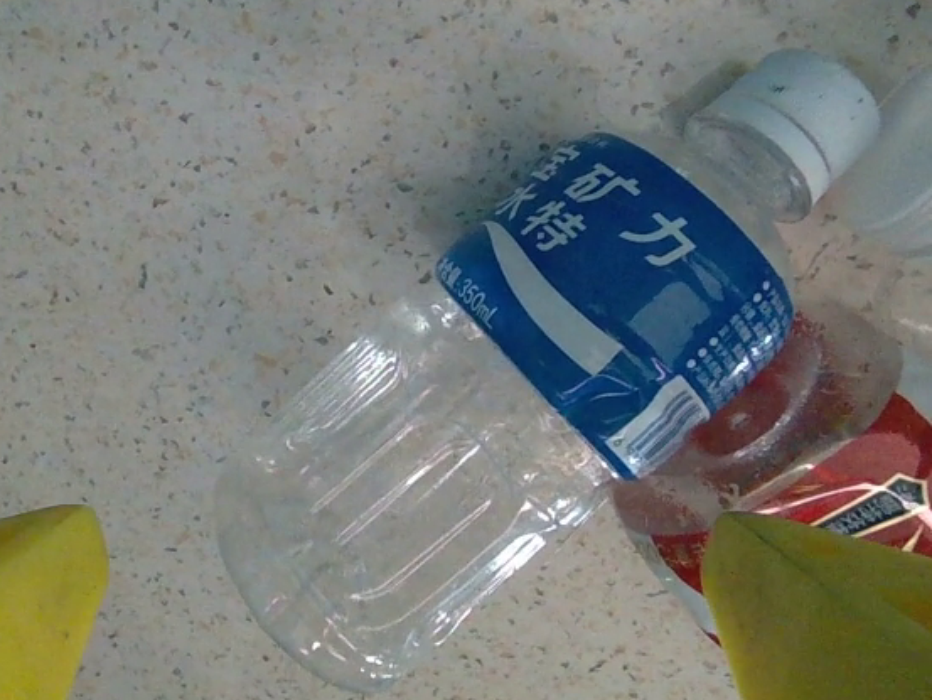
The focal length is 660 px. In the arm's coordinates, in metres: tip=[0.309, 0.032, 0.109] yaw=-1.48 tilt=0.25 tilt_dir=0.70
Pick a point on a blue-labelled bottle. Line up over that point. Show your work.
Blue-labelled bottle: pixel (615, 302)
Going straight down, the gripper lands at: (453, 329)
Offset right in the picture ≈ 0.034 m
Offset up in the picture ≈ 0.026 m
Picture right, in the arm's axes = (cos(yaw), sin(yaw)) = (cos(-1.48), sin(-1.48)) = (0.091, -0.996)
Picture up, in the arm's axes = (-sin(yaw), cos(yaw)) = (0.996, 0.091)
Move = offset right × picture right + offset up × picture up = 0.034 × (0.091, -0.996) + 0.026 × (0.996, 0.091) = (0.029, -0.031) m
New position = tip + move = (0.309, 0.032) + (0.029, -0.031) = (0.338, 0.001) m
Length of the move = √(0.029² + (-0.031)²) = 0.042 m
Lined up before moving (within 0.02 m)? 0.042 ≥ 0.02, so no
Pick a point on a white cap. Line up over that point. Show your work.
White cap: pixel (803, 100)
Going straight down, the gripper lands at: (453, 329)
Offset right in the picture ≈ 0.075 m
Offset up in the picture ≈ 0.061 m
Picture right, in the arm's axes = (cos(yaw), sin(yaw)) = (cos(-1.48), sin(-1.48)) = (0.091, -0.996)
Picture up, in the arm's axes = (-sin(yaw), cos(yaw)) = (0.996, 0.091)
Move = offset right × picture right + offset up × picture up = 0.075 × (0.091, -0.996) + 0.061 × (0.996, 0.091) = (0.068, -0.069) m
New position = tip + move = (0.309, 0.032) + (0.068, -0.069) = (0.377, -0.037) m
Length of the move = √(0.068² + (-0.069)²) = 0.097 m
Lined up before moving (within 0.02 m)? 0.097 ≥ 0.02, so no
